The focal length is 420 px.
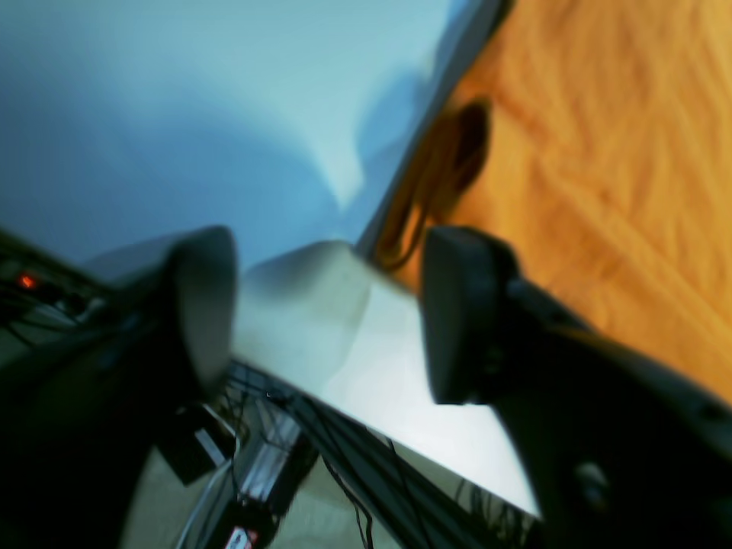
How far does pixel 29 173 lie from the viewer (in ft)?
0.313

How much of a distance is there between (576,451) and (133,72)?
0.130m

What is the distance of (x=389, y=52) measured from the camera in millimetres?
135

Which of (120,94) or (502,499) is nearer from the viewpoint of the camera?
(120,94)

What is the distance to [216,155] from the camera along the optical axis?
0.114 metres

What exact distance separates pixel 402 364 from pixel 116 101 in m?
0.113

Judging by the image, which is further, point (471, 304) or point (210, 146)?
point (210, 146)

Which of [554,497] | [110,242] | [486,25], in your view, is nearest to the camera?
[554,497]

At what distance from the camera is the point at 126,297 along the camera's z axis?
2.84 inches

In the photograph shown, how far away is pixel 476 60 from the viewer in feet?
0.487

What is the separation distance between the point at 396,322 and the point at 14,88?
121 millimetres

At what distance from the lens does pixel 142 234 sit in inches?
4.17

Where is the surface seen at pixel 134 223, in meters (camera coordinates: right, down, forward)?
(-0.061, -0.013, 0.105)

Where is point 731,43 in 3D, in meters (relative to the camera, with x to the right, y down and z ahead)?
(0.184, -0.116, 0.219)

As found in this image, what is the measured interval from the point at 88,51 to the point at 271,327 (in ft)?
0.283

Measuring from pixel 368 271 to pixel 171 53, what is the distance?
3.27 inches

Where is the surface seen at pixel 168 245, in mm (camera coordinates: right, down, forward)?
(-53, -8, 108)

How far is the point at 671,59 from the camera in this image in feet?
0.655

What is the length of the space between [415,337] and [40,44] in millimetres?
132

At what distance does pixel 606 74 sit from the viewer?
0.595ft

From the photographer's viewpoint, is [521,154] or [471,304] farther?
[521,154]

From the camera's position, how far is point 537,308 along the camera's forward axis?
3.01 inches

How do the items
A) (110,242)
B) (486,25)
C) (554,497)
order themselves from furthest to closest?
1. (486,25)
2. (110,242)
3. (554,497)
